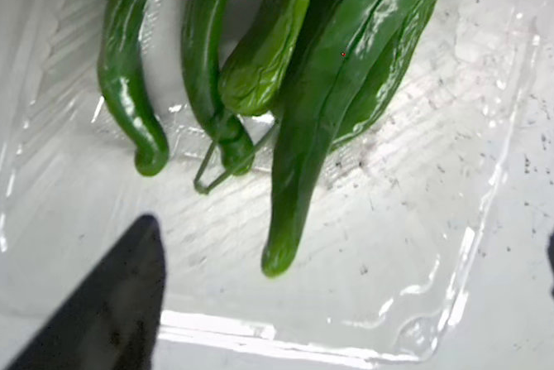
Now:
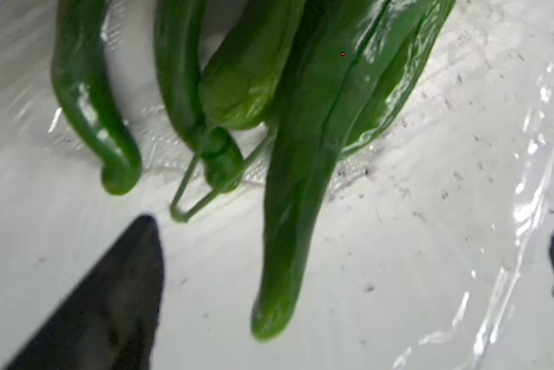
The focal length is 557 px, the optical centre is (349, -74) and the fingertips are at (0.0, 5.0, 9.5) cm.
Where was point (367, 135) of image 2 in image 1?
[359, 126]
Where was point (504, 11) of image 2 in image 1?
[478, 22]
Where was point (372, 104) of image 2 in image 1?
[363, 97]
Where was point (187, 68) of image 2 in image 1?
[209, 64]
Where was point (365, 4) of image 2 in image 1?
[355, 11]
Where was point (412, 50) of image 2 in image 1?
[396, 52]
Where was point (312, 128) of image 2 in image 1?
[311, 113]
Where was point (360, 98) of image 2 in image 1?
[351, 89]
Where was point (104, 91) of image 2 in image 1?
[140, 86]
